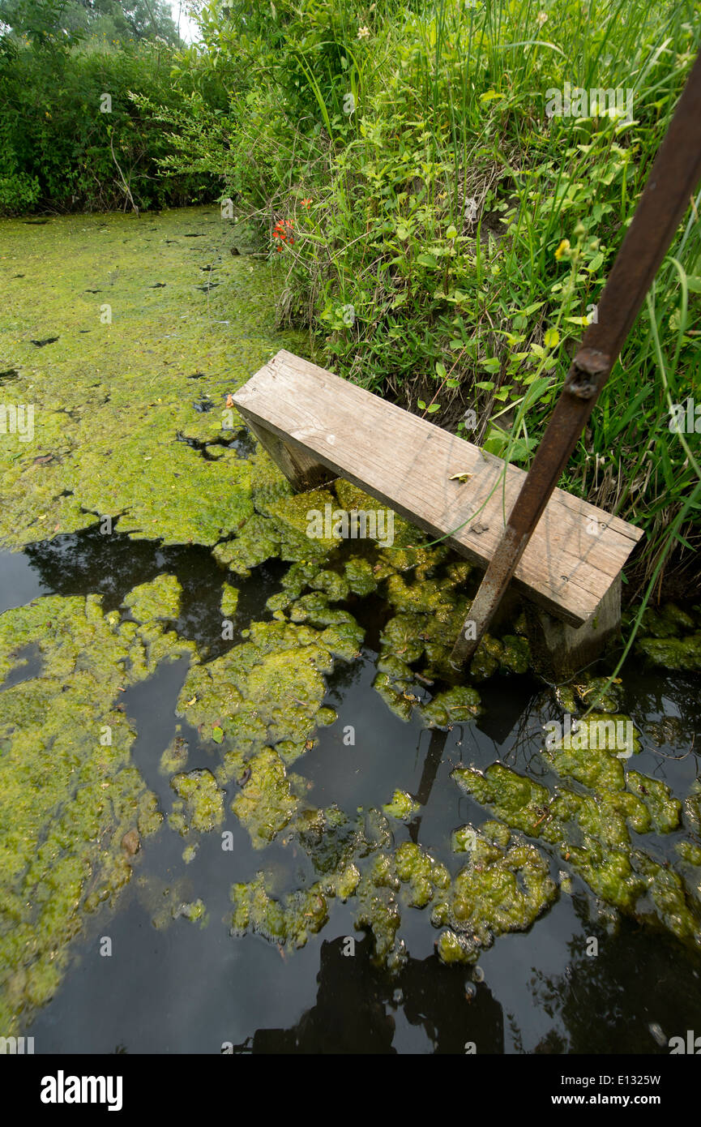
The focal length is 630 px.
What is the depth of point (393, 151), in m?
1.593
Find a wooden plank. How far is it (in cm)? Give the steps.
Location: (429, 488)
Edge pixels: (250, 380), (612, 580)
Size in pixels = √((612 - 250)² + (580 - 380)²) = 414 px
Real size ≈ 79.9 cm
Distance from the camera = focal length · real size / size in pixels = 630 · 79.9 / 414 = 121.6 cm
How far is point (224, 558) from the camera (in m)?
1.560
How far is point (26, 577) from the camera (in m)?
1.506
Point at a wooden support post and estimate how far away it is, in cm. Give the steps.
Location: (573, 640)
Edge pixels: (533, 658), (620, 610)
Size in pixels = √((620 - 533)² + (658 - 610)²) = 99 px
Real size ≈ 19.2 cm
Distance from the camera = focal length · real size / size in pixels = 630 · 19.2 / 99 = 122.2 cm
